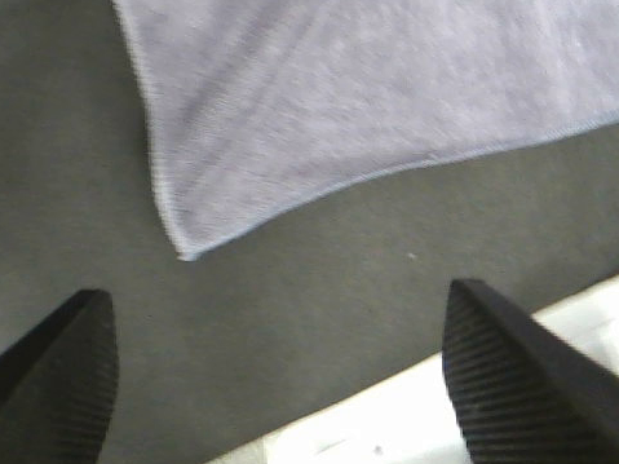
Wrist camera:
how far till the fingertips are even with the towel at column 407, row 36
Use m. ~0.214 metres
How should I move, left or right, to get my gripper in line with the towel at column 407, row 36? right
